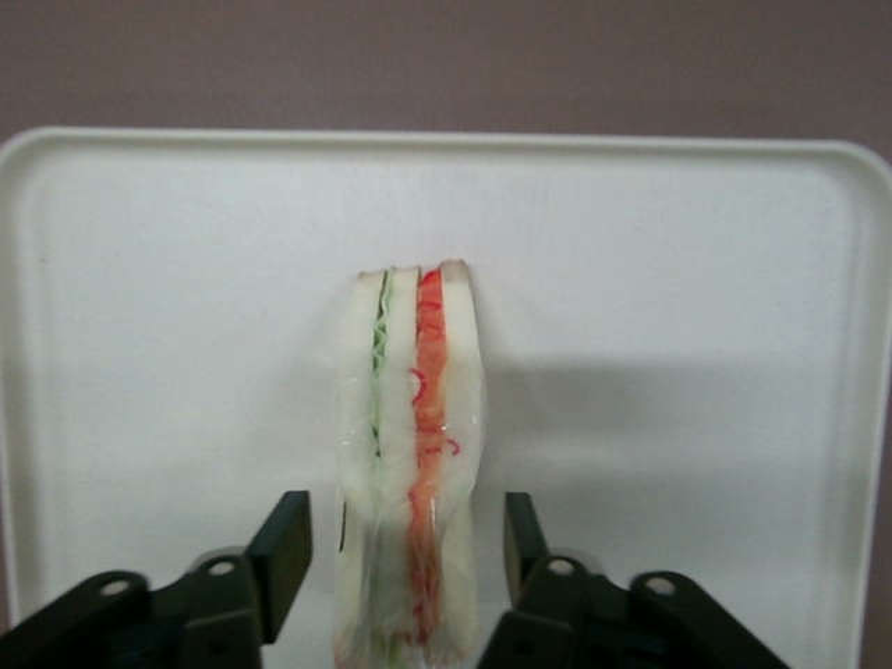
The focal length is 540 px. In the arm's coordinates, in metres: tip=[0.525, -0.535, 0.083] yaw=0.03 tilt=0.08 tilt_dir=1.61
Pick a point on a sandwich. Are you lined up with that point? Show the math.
Sandwich: pixel (409, 460)
Going straight down, the gripper lands at: (412, 499)
Error right in the image ≈ -0.002 m
Error up in the image ≈ 0.011 m
Image right, in the arm's axes = (cos(yaw), sin(yaw)) = (cos(0.03), sin(0.03)) = (1.000, 0.030)
Image up, in the arm's axes = (-sin(yaw), cos(yaw)) = (-0.030, 1.000)
Move = error right × image right + error up × image up = -0.002 × (1.000, 0.030) + 0.011 × (-0.030, 1.000) = (-0.002, 0.011) m
New position = tip + move = (0.525, -0.535) + (-0.002, 0.011) = (0.523, -0.524) m
Length of the move = √((-0.002)² + 0.011²) = 0.011 m
Lined up (within 0.02 m)? 0.011 < 0.02, so yes
